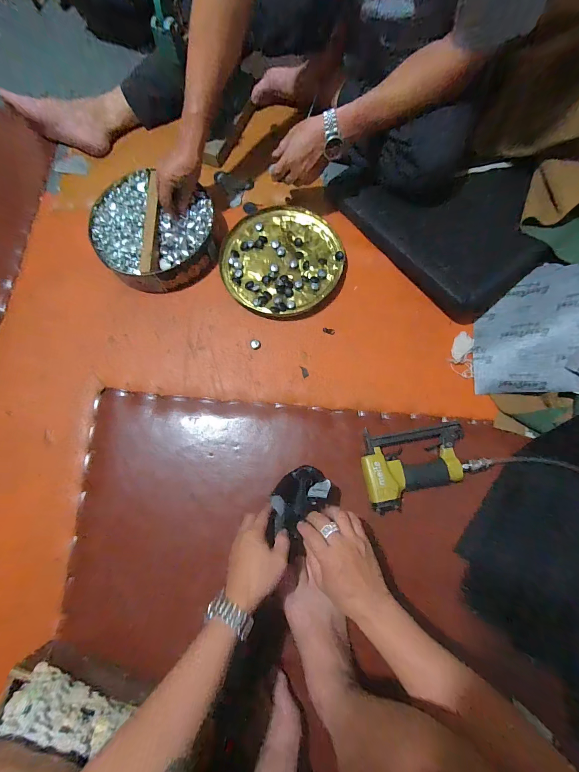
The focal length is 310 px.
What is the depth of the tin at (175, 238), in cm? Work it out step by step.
Opposite edges: (87, 233), (221, 233)
True size ≈ 29.2 cm
Size in the image = 221 - 87 = 134 px
Distance from the camera = focal length × true size / size in the image = 310 × 29.2 / 134 = 67.6 cm
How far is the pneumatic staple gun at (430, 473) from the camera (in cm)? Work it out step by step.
Opposite edges: (376, 512), (495, 460)
True size ≈ 24.0 cm
Size in the image = √((495 - 376)² + (512 - 460)²) = 130 px
Distance from the camera = focal length × true size / size in the image = 310 × 24.0 / 130 = 57.2 cm
